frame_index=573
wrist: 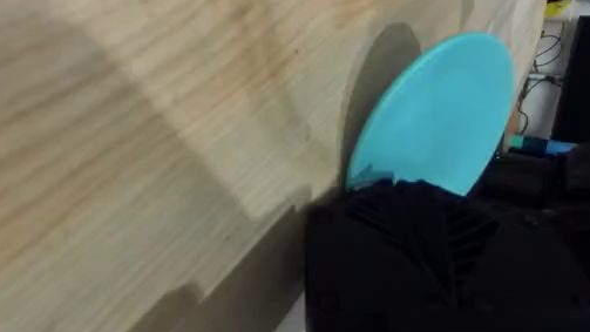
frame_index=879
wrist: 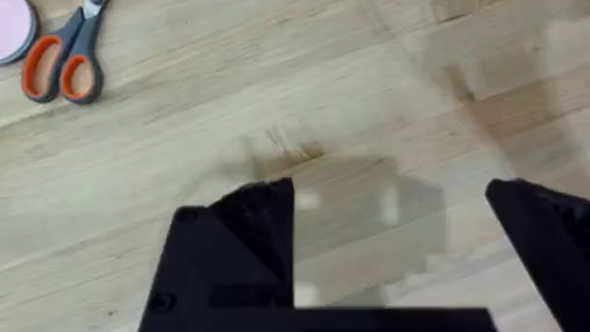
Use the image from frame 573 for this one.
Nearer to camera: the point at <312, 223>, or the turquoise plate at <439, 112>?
point at <312, 223>
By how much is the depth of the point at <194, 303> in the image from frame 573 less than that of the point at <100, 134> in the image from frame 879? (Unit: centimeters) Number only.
31.2
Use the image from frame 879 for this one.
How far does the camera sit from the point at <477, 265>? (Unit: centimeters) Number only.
42.5
